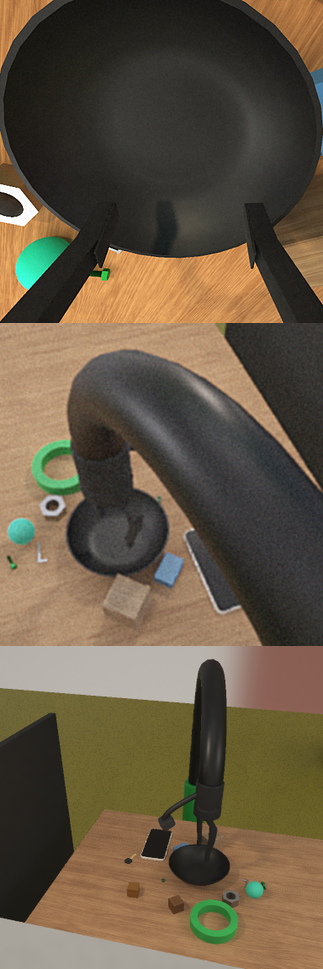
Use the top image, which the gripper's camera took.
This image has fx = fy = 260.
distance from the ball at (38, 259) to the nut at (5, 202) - 50 mm.
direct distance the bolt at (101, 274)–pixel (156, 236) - 104 mm.
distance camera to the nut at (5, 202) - 216 mm.
